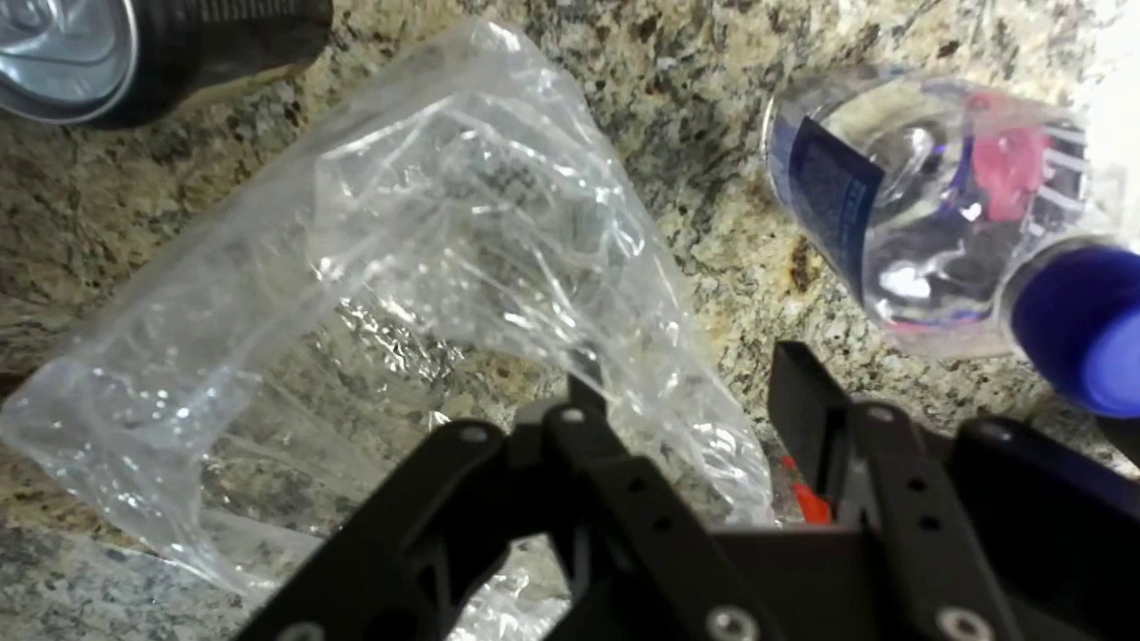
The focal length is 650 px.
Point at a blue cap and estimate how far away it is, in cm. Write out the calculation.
Location: (1074, 319)
Edge pixels: (1075, 248), (1075, 401)
Size in the image = 401 - 248 = 153 px
True size ≈ 3.0 cm
Distance from the camera = focal length * true size / size in the image = 650 * 3.0 / 153 = 12.7 cm
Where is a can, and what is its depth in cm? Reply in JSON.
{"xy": [109, 60], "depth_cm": 16.3}
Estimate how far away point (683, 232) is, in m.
0.302
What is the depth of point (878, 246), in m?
0.171
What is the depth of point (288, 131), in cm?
28.8
